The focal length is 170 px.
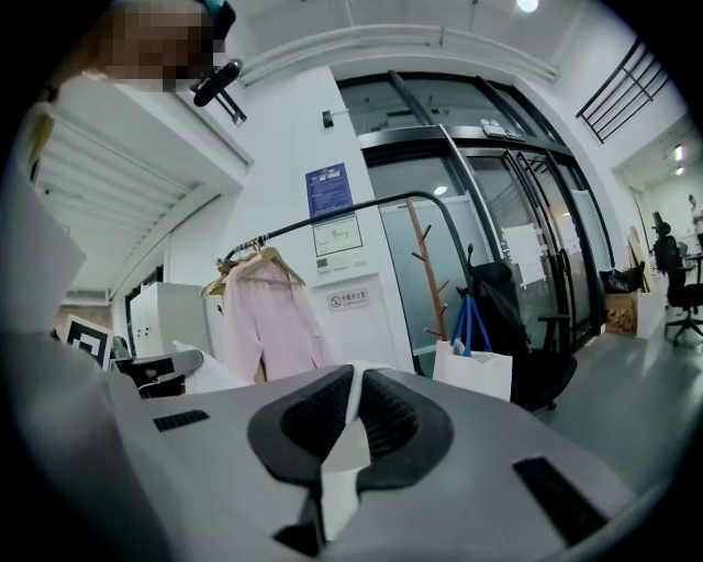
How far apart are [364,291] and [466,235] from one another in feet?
3.493

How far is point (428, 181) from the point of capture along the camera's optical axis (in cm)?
142.0

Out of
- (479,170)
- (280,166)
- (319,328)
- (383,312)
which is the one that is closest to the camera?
(319,328)

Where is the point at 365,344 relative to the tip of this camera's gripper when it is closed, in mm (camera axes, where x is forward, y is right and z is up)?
(871, 62, -313)

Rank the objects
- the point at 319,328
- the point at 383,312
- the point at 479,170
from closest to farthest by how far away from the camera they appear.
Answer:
the point at 319,328 → the point at 383,312 → the point at 479,170

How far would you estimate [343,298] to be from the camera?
3.349 ft

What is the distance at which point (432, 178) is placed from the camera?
1.419m

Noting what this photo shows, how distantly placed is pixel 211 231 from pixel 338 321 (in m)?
1.432

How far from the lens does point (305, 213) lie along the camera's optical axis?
105.6 cm

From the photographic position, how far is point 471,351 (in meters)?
0.456

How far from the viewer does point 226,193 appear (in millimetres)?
1190

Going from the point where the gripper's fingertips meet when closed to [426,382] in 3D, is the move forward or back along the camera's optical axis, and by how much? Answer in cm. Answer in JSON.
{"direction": "back", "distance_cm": 2.8}

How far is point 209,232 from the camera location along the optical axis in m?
1.212

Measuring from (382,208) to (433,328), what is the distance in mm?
1116

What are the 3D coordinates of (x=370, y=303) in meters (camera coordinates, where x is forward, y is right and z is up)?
(0.996, 0.088, -0.118)

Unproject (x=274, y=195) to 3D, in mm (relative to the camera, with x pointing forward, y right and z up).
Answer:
(1124, -635, 684)

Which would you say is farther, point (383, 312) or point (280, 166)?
point (280, 166)

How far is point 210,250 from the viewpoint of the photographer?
1.189 metres

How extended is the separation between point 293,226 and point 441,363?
0.812 metres

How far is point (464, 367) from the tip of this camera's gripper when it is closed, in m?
0.534

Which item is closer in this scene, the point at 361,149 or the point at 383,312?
the point at 383,312

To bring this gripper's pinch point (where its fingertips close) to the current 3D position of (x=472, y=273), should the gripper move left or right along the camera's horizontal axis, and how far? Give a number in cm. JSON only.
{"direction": "right", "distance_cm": 40.8}

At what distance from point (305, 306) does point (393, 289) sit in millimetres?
499

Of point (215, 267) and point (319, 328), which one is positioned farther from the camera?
point (215, 267)

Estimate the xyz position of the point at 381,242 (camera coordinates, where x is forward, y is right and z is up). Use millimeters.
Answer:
(977, 154, 253)

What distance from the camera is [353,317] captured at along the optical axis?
100.4 cm

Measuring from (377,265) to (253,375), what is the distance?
0.803 m
